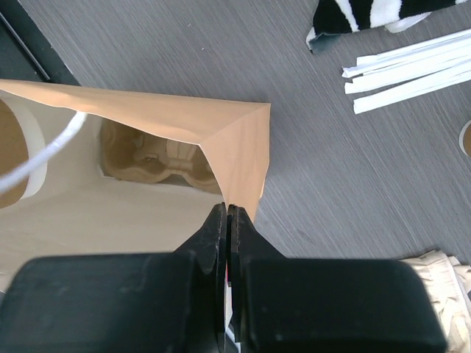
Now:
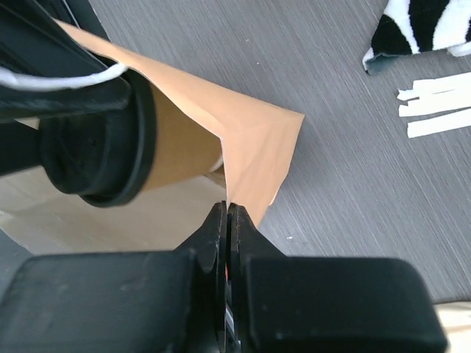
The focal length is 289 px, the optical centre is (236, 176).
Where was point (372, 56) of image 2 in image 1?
[314, 37]
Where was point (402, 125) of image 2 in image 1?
[348, 102]
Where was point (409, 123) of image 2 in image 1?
[355, 100]
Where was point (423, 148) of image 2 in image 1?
[369, 123]
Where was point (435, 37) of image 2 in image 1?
[372, 15]
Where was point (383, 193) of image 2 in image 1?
[335, 169]
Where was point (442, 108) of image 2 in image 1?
[384, 83]
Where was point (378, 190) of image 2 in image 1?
[330, 166]
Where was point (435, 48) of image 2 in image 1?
[372, 25]
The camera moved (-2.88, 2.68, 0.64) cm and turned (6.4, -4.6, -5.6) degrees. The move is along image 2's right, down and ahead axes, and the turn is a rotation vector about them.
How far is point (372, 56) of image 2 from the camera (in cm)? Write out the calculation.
In image 1: (314, 37)
Lens distortion: small
With the camera's turn undone = (314, 37) rotated by (-6.4, 4.6, 5.6) degrees = (347, 81)
Disparity in x = 347 - 372 = -25 px
Pixels from centre = 347 - 236 = 111 px
Depth = (focal length · move right - pixels from centre · move ahead) / disparity = (289 · (-2.88) - 111 · 0.64) / (-25) = (-832.32 - 71.04) / (-25) = -903.36 / (-25) = 36.1 cm
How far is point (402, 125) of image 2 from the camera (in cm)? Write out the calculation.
In image 1: (348, 102)
Lens distortion: small
With the camera's turn undone = (348, 102) rotated by (-6.4, 4.6, 5.6) degrees = (378, 146)
Disparity in x = 378 - 402 = -24 px
Pixels from centre = 378 - 236 = 142 px
Depth = (focal length · move right - pixels from centre · move ahead) / disparity = (289 · (-2.88) - 142 · 0.64) / (-24) = (-832.32 - 90.88) / (-24) = -923.2 / (-24) = 38.5 cm
